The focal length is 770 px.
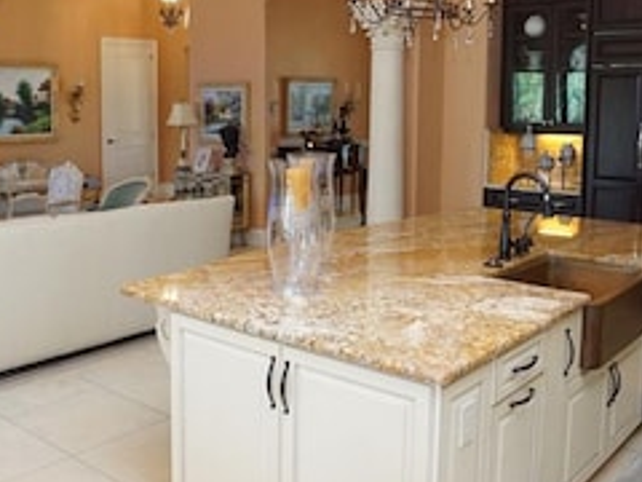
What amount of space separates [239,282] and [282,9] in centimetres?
674

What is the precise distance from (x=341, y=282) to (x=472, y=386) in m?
0.76

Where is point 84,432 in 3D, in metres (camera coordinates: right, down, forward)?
(-1.14, 0.90, 3.71)

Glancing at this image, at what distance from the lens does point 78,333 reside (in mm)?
4554

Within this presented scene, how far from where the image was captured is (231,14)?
25.8 feet

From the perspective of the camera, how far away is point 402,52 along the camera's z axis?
5.88 m

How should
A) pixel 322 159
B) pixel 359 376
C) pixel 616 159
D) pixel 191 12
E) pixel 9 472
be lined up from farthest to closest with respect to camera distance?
pixel 191 12
pixel 616 159
pixel 9 472
pixel 322 159
pixel 359 376

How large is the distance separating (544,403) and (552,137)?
4037 millimetres

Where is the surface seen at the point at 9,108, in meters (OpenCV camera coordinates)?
(-3.89, -1.66, 9.28)

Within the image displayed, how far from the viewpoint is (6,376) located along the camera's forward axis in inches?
172

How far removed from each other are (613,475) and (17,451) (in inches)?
103

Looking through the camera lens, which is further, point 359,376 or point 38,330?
point 38,330

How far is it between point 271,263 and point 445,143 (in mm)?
3945

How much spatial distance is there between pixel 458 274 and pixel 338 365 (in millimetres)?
922

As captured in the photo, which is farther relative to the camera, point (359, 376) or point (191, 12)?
point (191, 12)

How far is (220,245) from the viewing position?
5350 millimetres

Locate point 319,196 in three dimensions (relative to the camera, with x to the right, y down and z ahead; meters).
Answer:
(-0.01, -0.17, 2.82)

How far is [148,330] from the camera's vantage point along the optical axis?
510cm

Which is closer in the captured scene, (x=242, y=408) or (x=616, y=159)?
(x=242, y=408)

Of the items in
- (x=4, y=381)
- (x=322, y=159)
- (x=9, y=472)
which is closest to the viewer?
(x=322, y=159)

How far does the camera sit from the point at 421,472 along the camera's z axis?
2177mm

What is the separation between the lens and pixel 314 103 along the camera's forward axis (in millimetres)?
9902

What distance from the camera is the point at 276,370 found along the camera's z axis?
2413 millimetres
